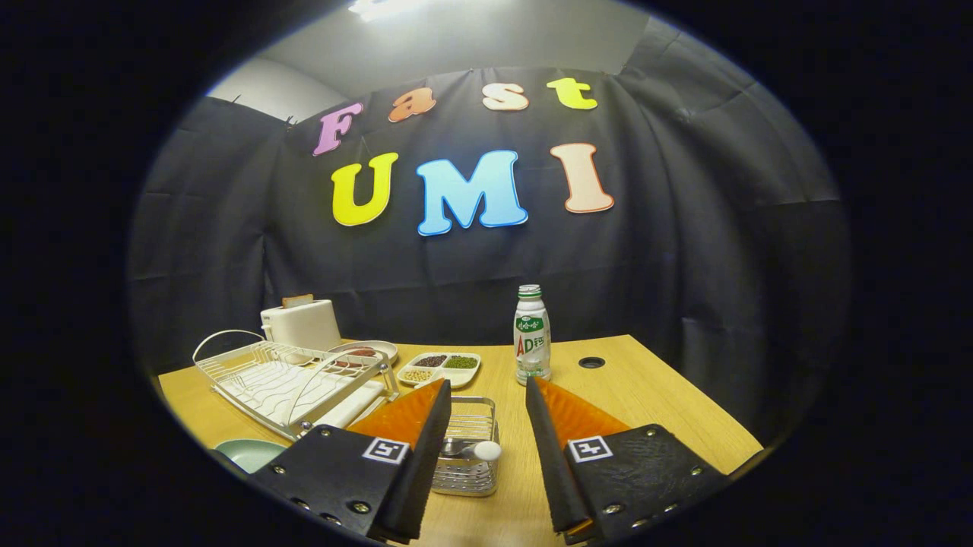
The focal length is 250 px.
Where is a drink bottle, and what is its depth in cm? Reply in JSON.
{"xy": [532, 334], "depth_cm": 38.0}
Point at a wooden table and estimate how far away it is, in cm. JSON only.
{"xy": [669, 410], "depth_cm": 24.1}
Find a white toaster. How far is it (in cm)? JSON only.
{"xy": [302, 323], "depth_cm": 47.8}
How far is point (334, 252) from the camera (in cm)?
79.7
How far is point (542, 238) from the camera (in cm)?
72.4
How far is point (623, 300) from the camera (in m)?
0.704
